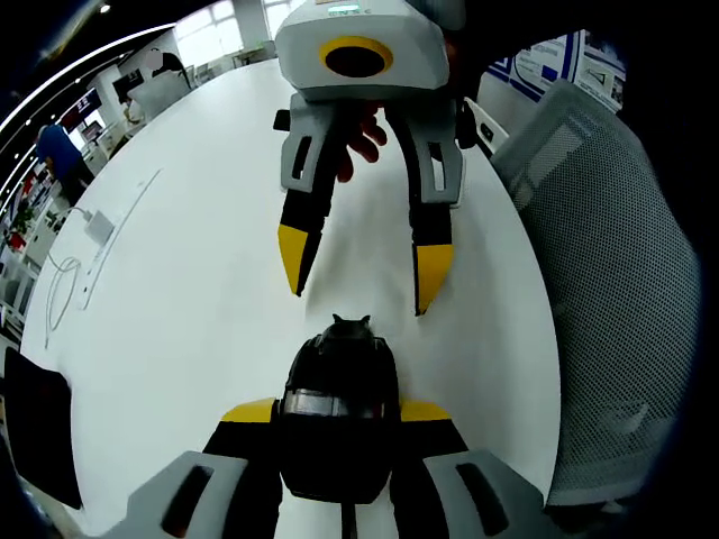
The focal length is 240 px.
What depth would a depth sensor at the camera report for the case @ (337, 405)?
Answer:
7.3 cm
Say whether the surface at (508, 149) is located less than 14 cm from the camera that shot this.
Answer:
nope
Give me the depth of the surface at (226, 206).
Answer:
24.3 cm
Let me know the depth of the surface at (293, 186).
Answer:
13.1 cm
